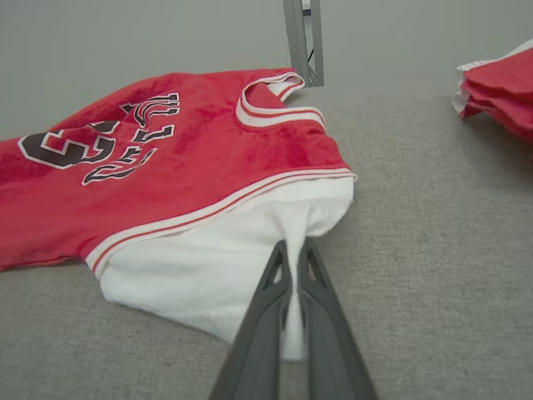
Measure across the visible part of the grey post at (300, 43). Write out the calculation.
Real size ≈ 7.1 cm
Edges: (288, 44), (322, 42)
Size in pixels = √((322 - 288)² + (44 - 42)²) = 34 px
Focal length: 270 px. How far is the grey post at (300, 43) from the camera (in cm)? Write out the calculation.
Depth = focal length × real size / size in pixels = 270 × 7.1 / 34 = 56.4 cm
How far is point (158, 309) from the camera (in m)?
0.130
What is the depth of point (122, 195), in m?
0.196
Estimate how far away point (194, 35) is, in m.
0.561
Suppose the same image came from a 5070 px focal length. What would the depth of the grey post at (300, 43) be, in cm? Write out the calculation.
Depth = focal length × real size / size in pixels = 5070 × 7.1 / 34 = 1058.7 cm
